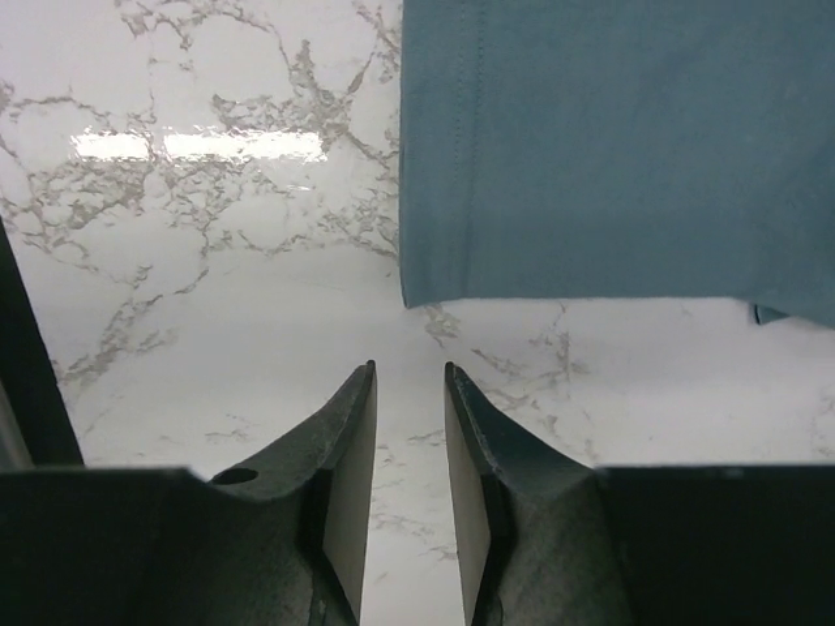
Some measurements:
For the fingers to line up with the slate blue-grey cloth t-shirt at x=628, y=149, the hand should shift 7.9 cm to the right.
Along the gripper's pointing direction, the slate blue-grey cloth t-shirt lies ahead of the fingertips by 8.1 cm.
